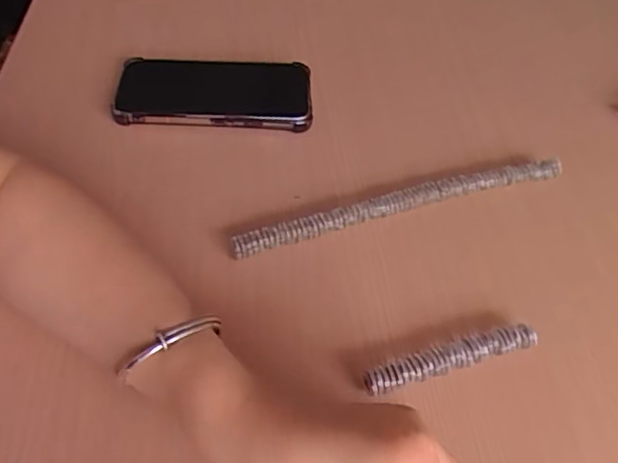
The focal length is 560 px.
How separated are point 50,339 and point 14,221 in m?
0.07

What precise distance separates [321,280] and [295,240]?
1.26 inches

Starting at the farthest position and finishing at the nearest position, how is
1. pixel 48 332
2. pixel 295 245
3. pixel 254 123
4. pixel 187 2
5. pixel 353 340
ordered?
pixel 187 2 → pixel 254 123 → pixel 295 245 → pixel 353 340 → pixel 48 332

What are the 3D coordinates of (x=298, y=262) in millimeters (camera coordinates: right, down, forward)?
(-7, 21, 380)

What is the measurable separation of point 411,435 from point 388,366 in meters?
0.10

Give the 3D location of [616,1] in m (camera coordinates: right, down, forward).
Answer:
(0.445, -0.334, 0.825)

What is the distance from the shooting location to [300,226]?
38.0 cm

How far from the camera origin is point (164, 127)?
44.0 centimetres

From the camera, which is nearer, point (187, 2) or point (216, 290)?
point (216, 290)

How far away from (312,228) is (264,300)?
0.197 ft

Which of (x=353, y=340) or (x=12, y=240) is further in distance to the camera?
(x=353, y=340)

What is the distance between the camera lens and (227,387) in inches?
9.80

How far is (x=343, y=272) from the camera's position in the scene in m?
0.39

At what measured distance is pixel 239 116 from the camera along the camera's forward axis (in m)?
0.45

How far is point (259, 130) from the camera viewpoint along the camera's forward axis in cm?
45.0

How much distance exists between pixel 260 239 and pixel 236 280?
0.105 ft

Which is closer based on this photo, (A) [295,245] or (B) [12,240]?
(B) [12,240]

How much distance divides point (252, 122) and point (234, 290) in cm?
15.1

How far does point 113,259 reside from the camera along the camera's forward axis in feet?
0.94

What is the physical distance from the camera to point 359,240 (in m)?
0.40

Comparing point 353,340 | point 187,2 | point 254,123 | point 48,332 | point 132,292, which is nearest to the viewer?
point 132,292

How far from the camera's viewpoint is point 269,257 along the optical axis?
0.38 m

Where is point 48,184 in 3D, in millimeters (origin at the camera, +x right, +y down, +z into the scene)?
(-143, -26, 302)
